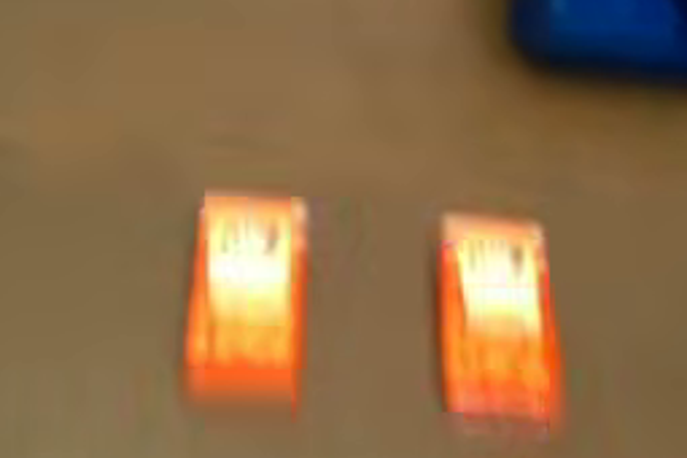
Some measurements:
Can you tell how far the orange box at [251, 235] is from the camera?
Around 12.3 in.
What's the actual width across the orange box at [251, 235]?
Best guess: 1.5 in.
